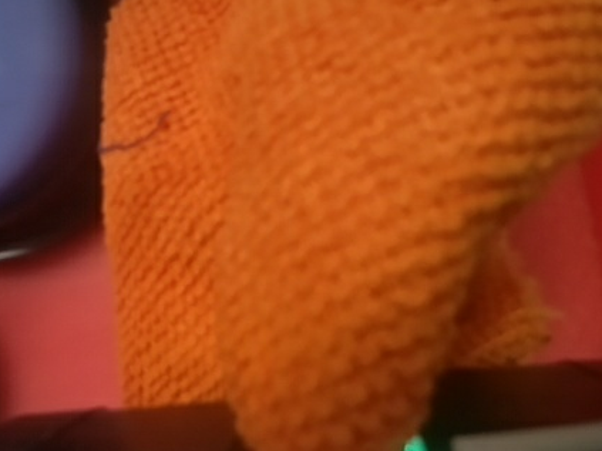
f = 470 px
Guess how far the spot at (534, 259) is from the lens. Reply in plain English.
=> Its depth is about 12.3 cm.
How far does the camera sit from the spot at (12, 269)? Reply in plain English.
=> Around 12.3 cm.
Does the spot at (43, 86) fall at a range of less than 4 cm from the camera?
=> No
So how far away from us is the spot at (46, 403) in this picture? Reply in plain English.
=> Roughly 11.9 cm from the viewpoint.
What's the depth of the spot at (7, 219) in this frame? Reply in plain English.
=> Around 10.4 cm.
